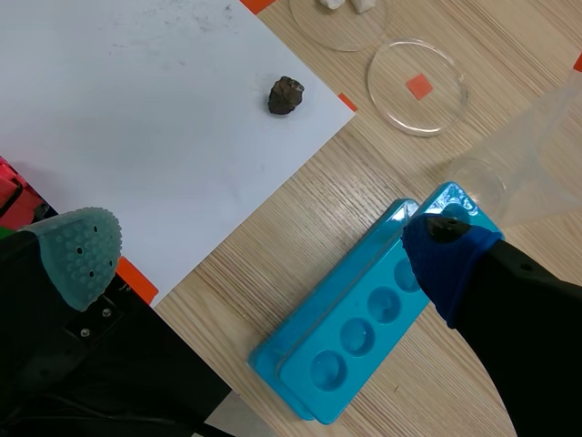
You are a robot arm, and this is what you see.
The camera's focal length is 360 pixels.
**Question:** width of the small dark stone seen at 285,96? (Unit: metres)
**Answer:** 0.024 metres

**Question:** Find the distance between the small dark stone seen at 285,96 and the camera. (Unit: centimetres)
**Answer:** 26.3 centimetres

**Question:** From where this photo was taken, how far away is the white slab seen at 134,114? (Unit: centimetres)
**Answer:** 25.6 centimetres

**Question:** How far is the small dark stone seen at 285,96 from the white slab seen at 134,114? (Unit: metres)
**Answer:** 0.111 metres

